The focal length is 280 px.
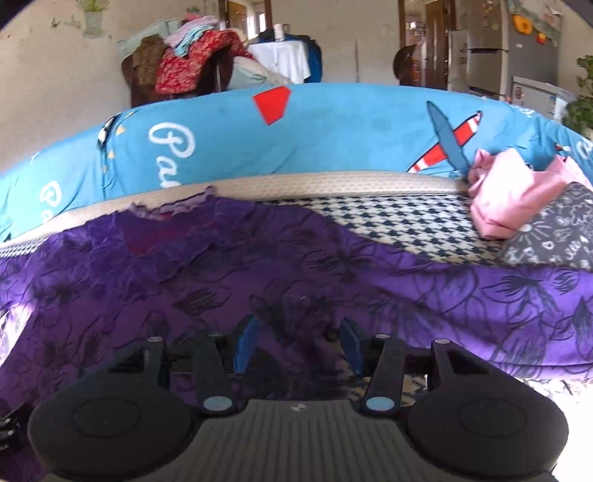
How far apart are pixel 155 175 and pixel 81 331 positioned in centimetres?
28.1

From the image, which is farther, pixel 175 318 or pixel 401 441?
pixel 175 318

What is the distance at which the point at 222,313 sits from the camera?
0.795 ft

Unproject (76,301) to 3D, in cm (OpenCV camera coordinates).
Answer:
(-27.0, 5.3, 25.5)

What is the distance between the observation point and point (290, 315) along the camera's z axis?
0.217 m

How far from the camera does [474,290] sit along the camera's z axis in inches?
8.22

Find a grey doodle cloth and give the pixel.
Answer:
(552, 234)

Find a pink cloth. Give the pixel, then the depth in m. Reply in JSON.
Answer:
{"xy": [515, 193], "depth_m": 0.302}

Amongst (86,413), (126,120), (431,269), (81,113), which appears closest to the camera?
(86,413)

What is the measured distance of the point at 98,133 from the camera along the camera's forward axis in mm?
371

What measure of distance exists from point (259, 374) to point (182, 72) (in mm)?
1415

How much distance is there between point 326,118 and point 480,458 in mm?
434

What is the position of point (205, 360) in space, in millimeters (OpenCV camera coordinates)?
(-27, 30, 75)

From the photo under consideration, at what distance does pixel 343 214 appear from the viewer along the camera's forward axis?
362 millimetres

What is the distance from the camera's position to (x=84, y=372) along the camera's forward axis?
0.646ft

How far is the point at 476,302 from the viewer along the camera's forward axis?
0.668 ft

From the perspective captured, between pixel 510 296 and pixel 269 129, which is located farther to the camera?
pixel 269 129

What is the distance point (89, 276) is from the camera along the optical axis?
282 mm

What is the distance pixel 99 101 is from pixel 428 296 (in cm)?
162.6
